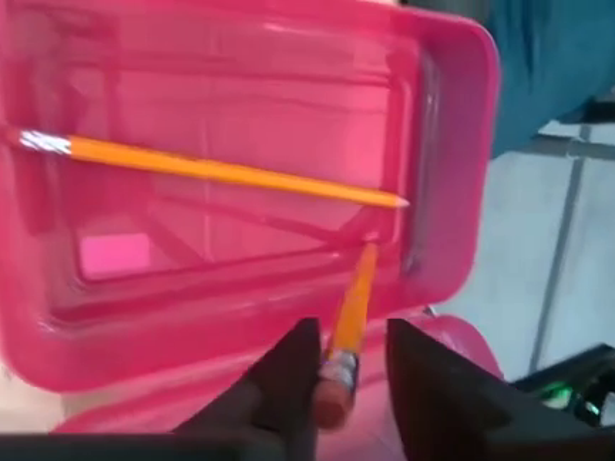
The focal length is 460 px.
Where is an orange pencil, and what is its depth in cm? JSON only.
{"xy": [87, 150], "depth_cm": 16.9}
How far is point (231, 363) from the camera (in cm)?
19.9
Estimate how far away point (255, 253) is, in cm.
22.2
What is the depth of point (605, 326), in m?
2.327
